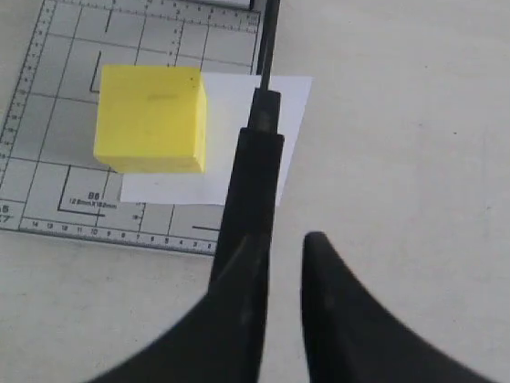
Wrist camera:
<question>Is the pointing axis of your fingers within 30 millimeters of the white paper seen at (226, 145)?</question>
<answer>No</answer>
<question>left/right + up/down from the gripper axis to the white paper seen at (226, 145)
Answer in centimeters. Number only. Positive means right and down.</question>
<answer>[-4.4, 4.6]</answer>
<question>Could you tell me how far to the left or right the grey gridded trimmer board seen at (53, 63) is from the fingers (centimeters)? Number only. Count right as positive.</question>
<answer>-17.6</answer>
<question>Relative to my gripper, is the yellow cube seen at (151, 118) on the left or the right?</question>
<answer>left</answer>
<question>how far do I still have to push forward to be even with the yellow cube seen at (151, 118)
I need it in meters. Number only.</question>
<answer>0.165</answer>
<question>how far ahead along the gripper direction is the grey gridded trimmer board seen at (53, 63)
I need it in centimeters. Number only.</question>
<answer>24.6</answer>
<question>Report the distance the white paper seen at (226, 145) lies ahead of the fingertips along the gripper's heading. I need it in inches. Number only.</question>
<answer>8.5</answer>
